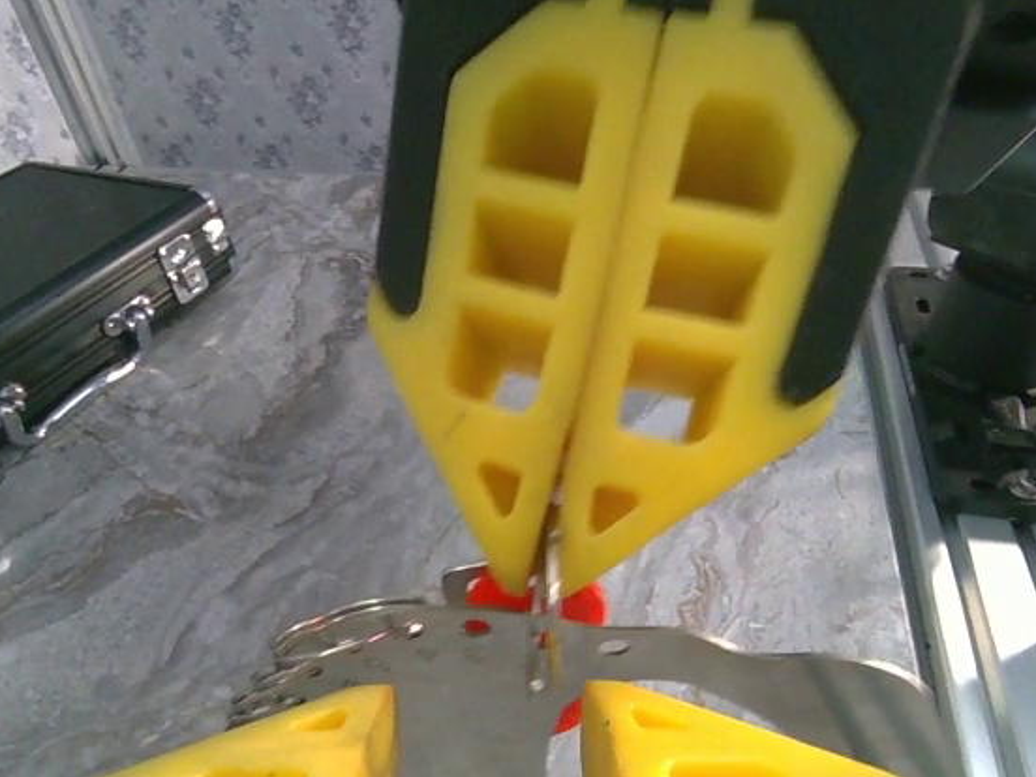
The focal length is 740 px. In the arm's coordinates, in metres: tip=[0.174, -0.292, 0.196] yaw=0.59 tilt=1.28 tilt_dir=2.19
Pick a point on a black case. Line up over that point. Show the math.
Black case: pixel (15, 280)
Where the gripper would land: below the picture
Offset right in the picture ≈ -0.281 m
Offset up in the picture ≈ 0.332 m
Picture right, in the arm's axes = (cos(yaw), sin(yaw)) = (cos(0.59), sin(0.59)) = (0.831, 0.556)
Picture up, in the arm's axes = (-sin(yaw), cos(yaw)) = (-0.556, 0.831)
Move = offset right × picture right + offset up × picture up = -0.281 × (0.831, 0.556) + 0.332 × (-0.556, 0.831) = (-0.418, 0.120) m
New position = tip + move = (0.174, -0.292) + (-0.418, 0.120) = (-0.244, -0.172) m
Distance to move = √((-0.418)² + 0.120²) = 0.435 m
Lined up before the move (within 0.02 m)? 0.435 ≥ 0.02, so no
